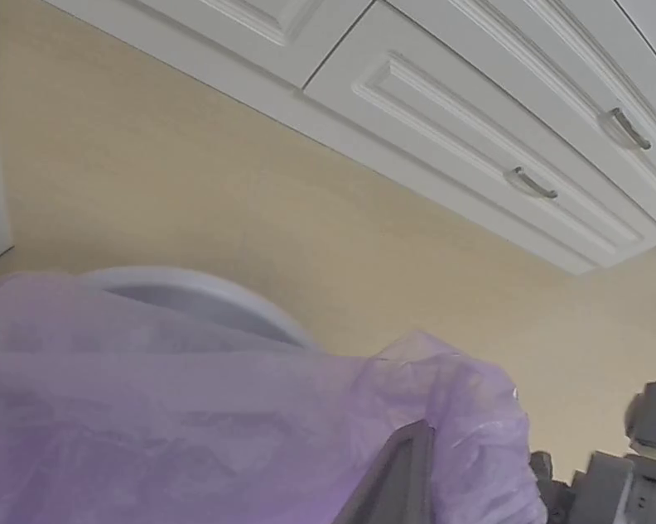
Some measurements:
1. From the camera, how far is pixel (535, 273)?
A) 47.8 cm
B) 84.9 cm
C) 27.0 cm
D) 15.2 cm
B) 84.9 cm
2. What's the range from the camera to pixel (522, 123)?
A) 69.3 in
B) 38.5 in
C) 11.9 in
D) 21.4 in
D) 21.4 in
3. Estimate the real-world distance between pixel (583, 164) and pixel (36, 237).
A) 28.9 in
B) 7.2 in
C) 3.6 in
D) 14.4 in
A) 28.9 in
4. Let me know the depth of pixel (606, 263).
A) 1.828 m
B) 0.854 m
B) 0.854 m
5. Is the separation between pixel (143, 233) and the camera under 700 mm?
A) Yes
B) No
A) Yes
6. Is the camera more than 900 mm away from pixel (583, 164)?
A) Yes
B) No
B) No
